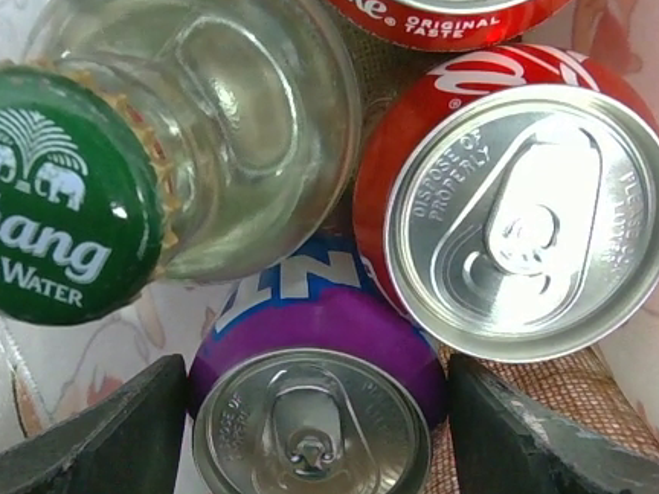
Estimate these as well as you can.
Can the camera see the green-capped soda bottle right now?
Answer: Yes
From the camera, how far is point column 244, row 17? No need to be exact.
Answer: About 11 centimetres from the camera.
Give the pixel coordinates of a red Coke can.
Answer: column 530, row 224
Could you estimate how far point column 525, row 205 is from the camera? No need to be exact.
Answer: The camera is 11 centimetres from point column 525, row 205.
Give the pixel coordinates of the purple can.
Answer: column 313, row 450
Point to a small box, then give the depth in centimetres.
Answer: I don't see any small box in this image.
